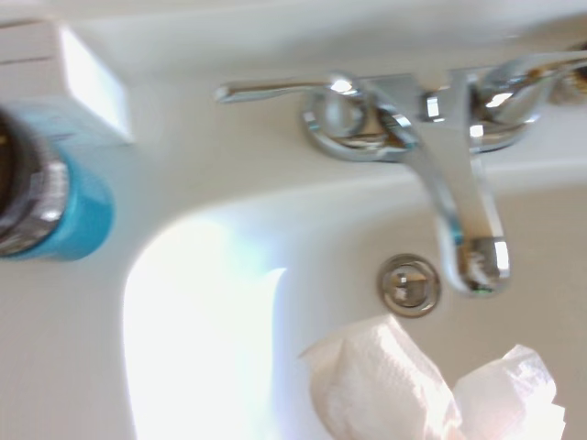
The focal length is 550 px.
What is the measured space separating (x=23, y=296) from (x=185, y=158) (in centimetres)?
13.0

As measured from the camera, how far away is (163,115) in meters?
0.36

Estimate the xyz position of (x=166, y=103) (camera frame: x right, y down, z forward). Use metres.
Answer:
(-0.088, -0.079, 0.362)

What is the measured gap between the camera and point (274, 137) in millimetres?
360

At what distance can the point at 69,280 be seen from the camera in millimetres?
339

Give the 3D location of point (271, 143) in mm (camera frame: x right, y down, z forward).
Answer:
(-20, -52, 359)

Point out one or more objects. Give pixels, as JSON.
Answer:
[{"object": "tissue", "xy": [431, 390]}]

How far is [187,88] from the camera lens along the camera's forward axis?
36.4 cm

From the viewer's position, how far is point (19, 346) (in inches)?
13.16

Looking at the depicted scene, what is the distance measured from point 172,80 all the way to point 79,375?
19.4cm

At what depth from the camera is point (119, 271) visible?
13.44 inches

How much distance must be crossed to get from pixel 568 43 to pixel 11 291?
0.40 meters

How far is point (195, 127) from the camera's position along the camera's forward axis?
360 millimetres

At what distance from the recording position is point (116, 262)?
1.124ft

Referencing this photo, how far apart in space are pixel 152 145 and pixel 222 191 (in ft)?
0.18
